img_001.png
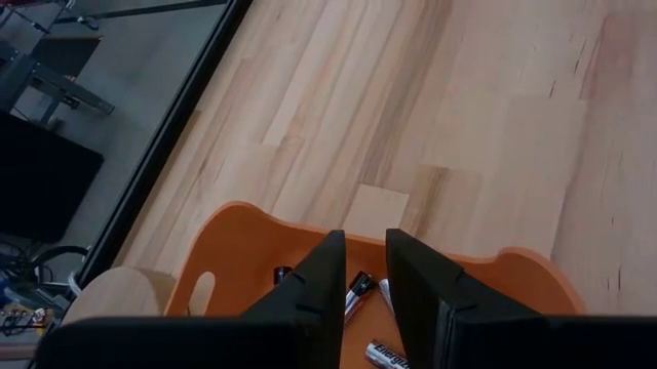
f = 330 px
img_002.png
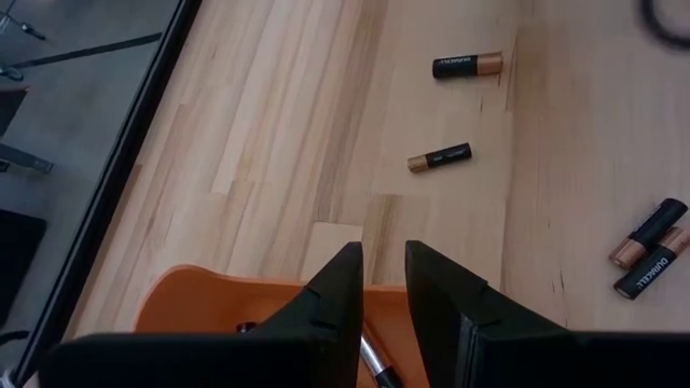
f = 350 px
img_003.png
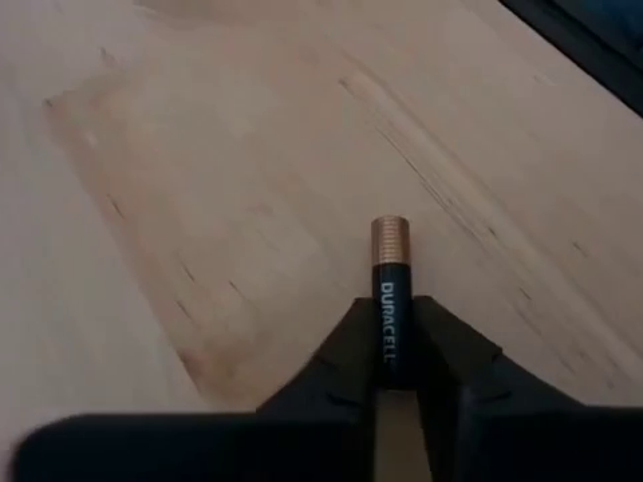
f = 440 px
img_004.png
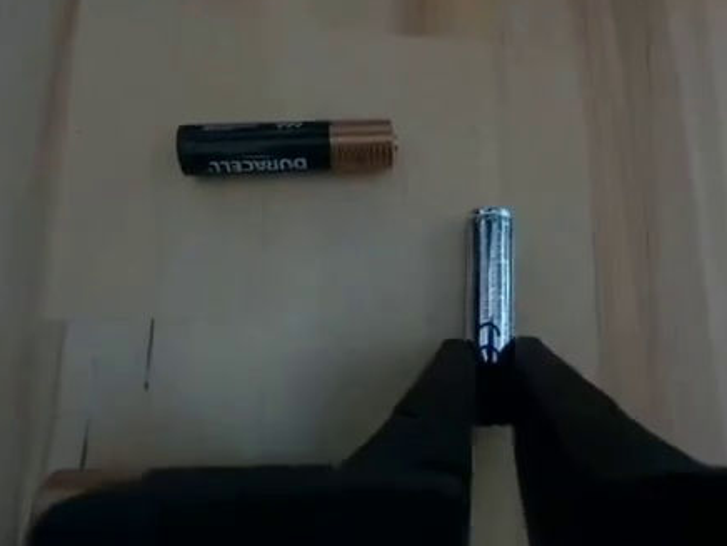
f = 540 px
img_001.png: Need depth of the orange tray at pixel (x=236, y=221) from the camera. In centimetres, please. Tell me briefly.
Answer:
Roughly 21.5 cm.
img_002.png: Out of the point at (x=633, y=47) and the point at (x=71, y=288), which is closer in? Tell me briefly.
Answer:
That's the point at (x=633, y=47).
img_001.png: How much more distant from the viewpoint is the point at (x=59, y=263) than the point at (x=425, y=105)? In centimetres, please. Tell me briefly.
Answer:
Estimated 144.0 cm.
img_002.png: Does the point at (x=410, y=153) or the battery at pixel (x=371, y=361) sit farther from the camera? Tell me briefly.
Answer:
The point at (x=410, y=153), I'd say.
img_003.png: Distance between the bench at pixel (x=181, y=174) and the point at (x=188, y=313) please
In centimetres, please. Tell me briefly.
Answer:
Somewhere around 4.1 cm.
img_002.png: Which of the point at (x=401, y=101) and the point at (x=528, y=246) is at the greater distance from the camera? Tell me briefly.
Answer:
The point at (x=401, y=101) is the farther one.
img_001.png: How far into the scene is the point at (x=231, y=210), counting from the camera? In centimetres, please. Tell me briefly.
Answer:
20.9 cm or so.
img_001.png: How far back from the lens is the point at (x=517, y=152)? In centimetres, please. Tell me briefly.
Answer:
Roughly 22.2 cm from the viewpoint.
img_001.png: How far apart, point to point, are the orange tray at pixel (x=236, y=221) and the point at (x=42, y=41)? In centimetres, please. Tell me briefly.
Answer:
The distance is about 496.2 cm.
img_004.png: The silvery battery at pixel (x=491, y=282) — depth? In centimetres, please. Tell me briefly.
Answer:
Approximately 10.7 cm.
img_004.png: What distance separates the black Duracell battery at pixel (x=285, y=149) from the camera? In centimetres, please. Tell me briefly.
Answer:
Maybe 11.0 cm.
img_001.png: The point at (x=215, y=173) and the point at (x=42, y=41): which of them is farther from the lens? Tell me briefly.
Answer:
The more distant is the point at (x=42, y=41).
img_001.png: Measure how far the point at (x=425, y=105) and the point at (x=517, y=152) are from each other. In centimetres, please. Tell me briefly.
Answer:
~7.9 cm
